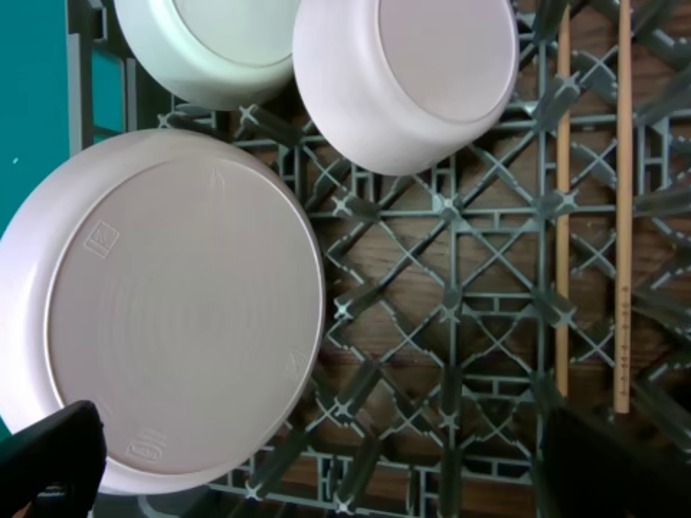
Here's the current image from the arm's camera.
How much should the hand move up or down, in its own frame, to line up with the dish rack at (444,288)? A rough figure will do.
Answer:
down by 3 inches
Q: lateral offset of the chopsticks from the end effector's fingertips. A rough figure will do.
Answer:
right by 7 inches
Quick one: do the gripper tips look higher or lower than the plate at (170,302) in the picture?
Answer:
lower
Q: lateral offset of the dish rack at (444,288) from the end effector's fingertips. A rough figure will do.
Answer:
right by 3 inches
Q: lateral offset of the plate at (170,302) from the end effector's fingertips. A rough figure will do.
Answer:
left by 3 inches
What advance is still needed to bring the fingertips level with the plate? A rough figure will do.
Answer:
about 5 inches
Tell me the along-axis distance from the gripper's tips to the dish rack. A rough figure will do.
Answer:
about 8 inches
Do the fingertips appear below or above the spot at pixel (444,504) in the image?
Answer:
above
